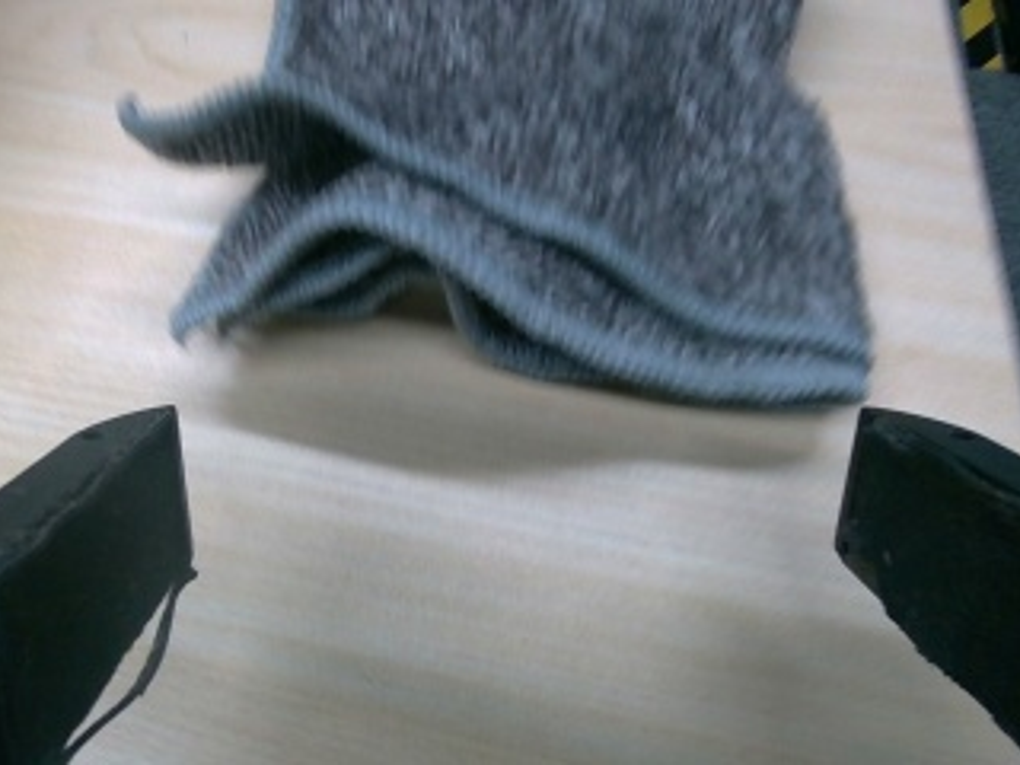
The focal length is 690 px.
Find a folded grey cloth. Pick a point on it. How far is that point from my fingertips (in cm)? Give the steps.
Where the fingertips would meet: at (505, 435), depth: about 11.2 cm
Folded grey cloth: at (575, 176), depth: about 11.3 cm
Ahead = object depth - fingertip depth = 11.3 - 11.2 = 0.1 cm
Right of the fingertips: about 1.1 cm
Down from the fingertips: about -4.2 cm
Straight-line distance = sqrt(ahead^2 + right^2 + down^2) = sqrt(0.1^2 + 1.1^2 + (-4.2)^2) = 4.3 cm
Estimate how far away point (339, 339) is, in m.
0.14
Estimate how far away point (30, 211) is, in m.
0.16
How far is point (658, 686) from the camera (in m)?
0.10
